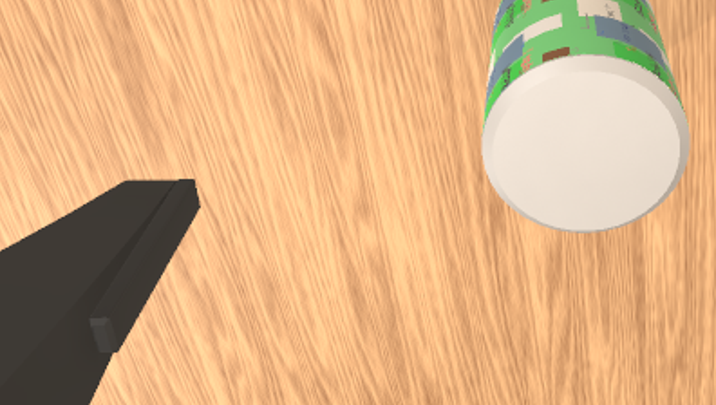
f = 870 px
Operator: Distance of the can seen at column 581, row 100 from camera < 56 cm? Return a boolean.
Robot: True
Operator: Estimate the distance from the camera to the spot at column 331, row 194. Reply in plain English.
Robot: Roughly 46.1 cm.
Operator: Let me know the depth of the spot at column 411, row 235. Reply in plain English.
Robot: Close to 46.8 cm.
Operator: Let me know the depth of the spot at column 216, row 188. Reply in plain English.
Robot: It's about 47.1 cm away.
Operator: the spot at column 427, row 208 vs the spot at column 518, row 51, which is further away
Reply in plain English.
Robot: The spot at column 427, row 208 is farther.
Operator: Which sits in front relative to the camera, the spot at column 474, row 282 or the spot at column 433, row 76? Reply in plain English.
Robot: The spot at column 433, row 76 sits closer.
